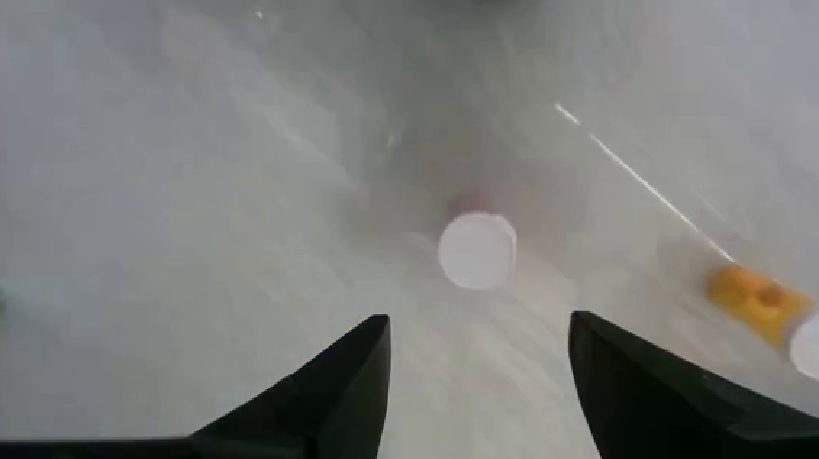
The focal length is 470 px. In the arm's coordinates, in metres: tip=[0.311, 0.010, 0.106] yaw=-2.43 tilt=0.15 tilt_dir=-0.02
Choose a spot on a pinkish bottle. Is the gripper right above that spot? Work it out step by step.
Pinkish bottle: pixel (477, 249)
Going straight down, the gripper lands at: (493, 275)
Error right in the image ≈ -0.006 m
Error up in the image ≈ 0.009 m
Image right, in the arm's axes = (cos(yaw), sin(yaw)) = (cos(-2.43), sin(-2.43)) = (-0.757, -0.653)
Image up, in the arm's axes = (-sin(yaw), cos(yaw)) = (0.653, -0.757)
Move = error right × image right + error up × image up = -0.006 × (-0.757, -0.653) + 0.009 × (0.653, -0.757) = (0.010, -0.003) m
Target = tip + move = (0.311, 0.010) + (0.010, -0.003) = (0.321, 0.007) m
Length of the move = √(0.010² + (-0.003)²) = 0.010 m
Lined up (within 0.02 m)? 0.010 < 0.02, so yes
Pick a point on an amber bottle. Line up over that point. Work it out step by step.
Amber bottle: pixel (792, 325)
Going straight down, the gripper lands at: (493, 275)
Error right in the image ≈ 0.104 m
Error up in the image ≈ -0.017 m
Image right, in the arm's axes = (cos(yaw), sin(yaw)) = (cos(-2.43), sin(-2.43)) = (-0.757, -0.653)
Image up, in the arm's axes = (-sin(yaw), cos(yaw)) = (0.653, -0.757)
Move = error right × image right + error up × image up = 0.104 × (-0.757, -0.653) + (-0.017) × (0.653, -0.757) = (-0.090, -0.055) m
Target = tip + move = (0.311, 0.010) + (-0.090, -0.055) = (0.221, -0.045) m
Length of the move = √((-0.090)² + (-0.055)²) = 0.105 m
Lined up before the move (within 0.02 m)? 0.105 ≥ 0.02, so no
